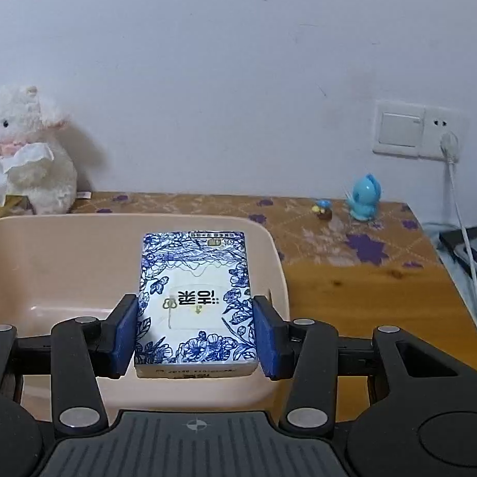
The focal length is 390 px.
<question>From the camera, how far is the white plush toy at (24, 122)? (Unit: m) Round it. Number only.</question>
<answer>0.54</answer>
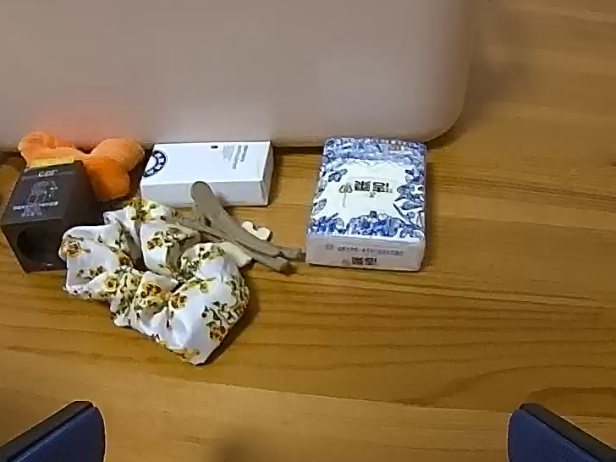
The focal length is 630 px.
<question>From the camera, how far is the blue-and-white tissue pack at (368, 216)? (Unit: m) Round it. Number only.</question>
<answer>0.25</answer>
